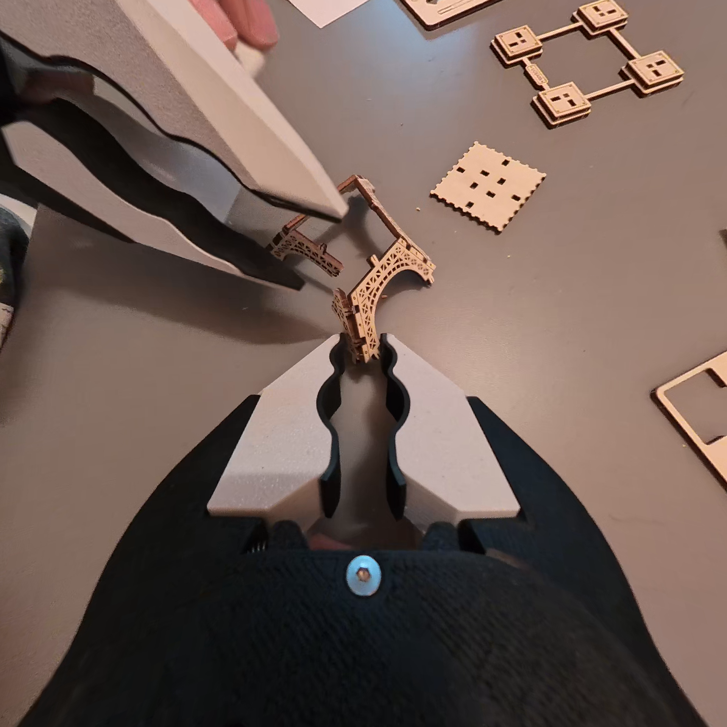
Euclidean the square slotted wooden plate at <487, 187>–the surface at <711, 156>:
12.3 centimeters
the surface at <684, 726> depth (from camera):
3.9 centimeters
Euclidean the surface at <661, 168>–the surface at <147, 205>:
25.5 centimeters
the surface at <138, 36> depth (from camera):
6.6 centimeters
